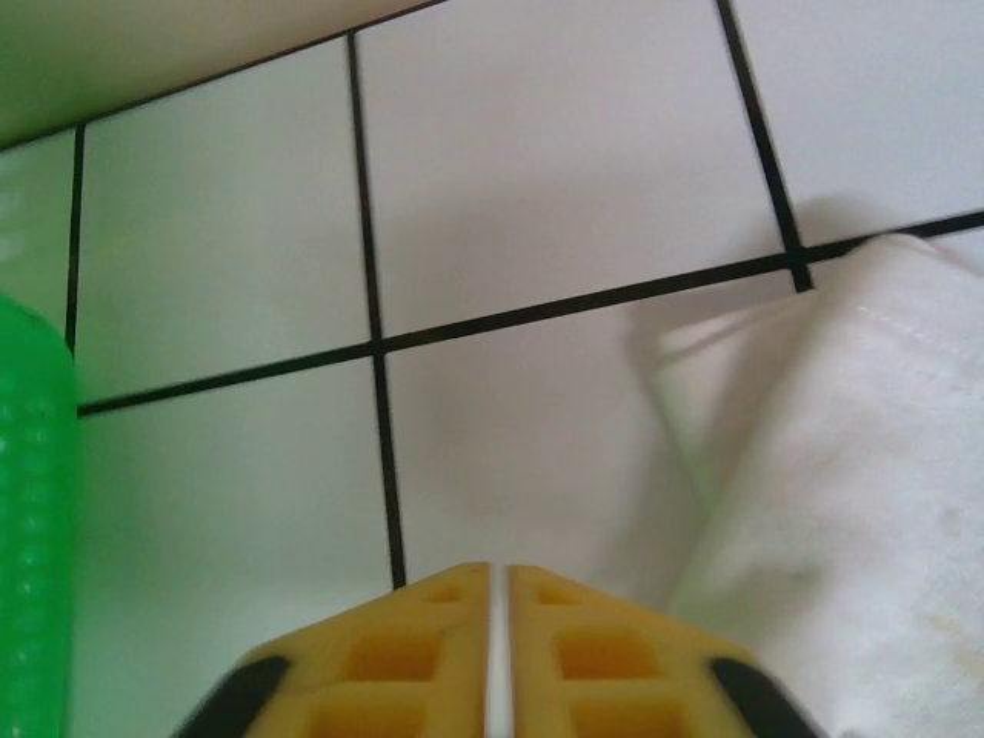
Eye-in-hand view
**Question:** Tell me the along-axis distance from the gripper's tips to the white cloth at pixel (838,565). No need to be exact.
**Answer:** 0.02 meters.

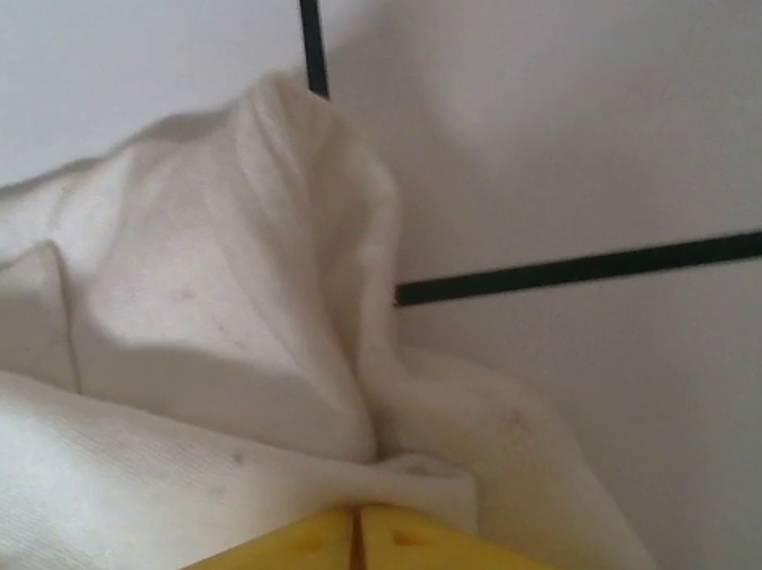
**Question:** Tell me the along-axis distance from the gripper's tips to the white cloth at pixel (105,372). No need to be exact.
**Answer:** 0.03 meters.

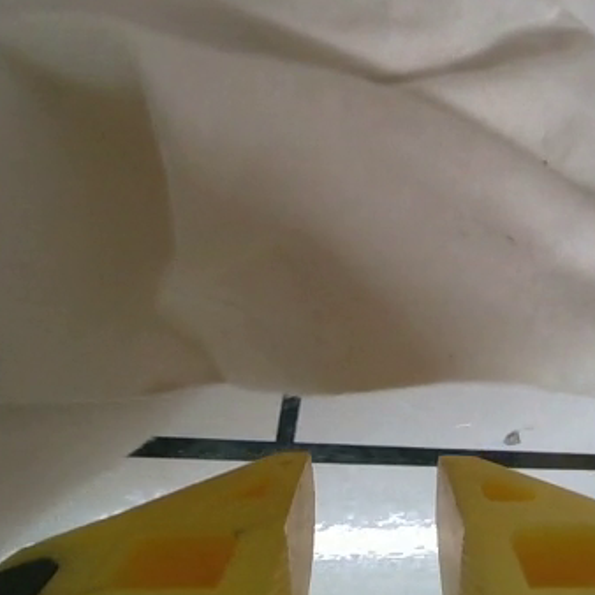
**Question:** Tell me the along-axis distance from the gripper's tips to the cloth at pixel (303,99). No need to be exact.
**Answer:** 0.06 meters.

